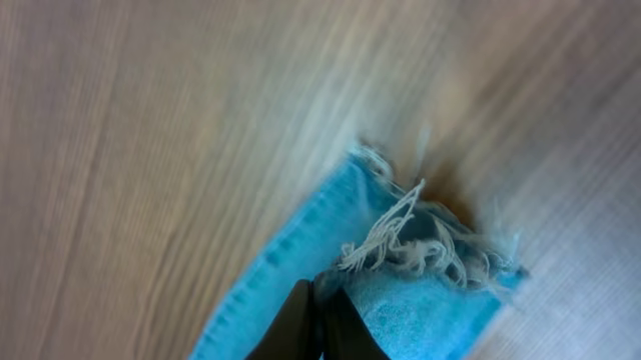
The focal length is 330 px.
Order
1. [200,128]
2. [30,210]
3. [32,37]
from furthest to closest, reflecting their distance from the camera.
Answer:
[30,210] > [32,37] > [200,128]

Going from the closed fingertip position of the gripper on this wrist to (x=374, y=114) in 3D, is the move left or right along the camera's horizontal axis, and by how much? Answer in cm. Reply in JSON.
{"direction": "right", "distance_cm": 3.3}

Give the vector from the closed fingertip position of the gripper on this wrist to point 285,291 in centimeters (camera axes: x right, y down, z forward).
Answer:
(-2.2, 4.4, 13.3)

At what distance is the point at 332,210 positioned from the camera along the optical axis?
206 mm

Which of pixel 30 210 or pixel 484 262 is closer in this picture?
pixel 484 262

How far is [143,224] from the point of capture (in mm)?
252

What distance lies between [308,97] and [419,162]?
76mm

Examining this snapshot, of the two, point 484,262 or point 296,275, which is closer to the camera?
point 484,262

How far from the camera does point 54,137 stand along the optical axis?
257 millimetres

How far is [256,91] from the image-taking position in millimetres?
204

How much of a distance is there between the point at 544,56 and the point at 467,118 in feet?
0.15

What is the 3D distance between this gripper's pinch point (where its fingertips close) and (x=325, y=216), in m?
0.11

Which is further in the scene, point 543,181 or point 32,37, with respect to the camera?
point 32,37

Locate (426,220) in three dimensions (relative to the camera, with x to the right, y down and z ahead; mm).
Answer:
(64, 25, 190)

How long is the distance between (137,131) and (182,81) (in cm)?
5.4

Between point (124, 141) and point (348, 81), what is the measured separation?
0.562 feet

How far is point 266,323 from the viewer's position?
0.785 feet

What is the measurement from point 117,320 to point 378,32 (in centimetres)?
31.2

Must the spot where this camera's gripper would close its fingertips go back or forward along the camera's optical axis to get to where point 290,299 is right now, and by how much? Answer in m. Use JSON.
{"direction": "back", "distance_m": 0.017}

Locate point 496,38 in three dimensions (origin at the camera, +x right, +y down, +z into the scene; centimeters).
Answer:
(9.1, -7.1, 16.4)

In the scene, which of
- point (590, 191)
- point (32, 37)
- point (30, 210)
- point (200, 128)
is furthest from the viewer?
point (30, 210)

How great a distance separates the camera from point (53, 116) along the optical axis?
9.96 inches

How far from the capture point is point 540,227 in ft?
0.58

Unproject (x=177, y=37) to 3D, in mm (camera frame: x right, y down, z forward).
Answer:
(-91, -92, 211)

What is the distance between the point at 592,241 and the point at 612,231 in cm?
1.0

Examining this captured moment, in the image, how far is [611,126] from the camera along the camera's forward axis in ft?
0.52

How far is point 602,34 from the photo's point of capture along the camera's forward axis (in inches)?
5.99
